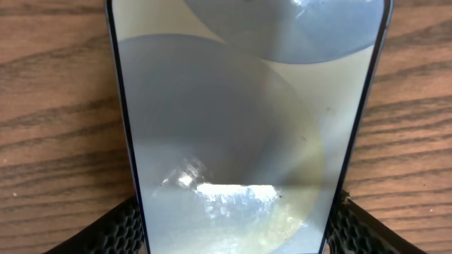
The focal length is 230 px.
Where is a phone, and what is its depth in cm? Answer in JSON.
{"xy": [245, 71], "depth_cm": 6.6}
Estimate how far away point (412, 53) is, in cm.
7.2
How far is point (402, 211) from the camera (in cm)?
9.8
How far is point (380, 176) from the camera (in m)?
0.09
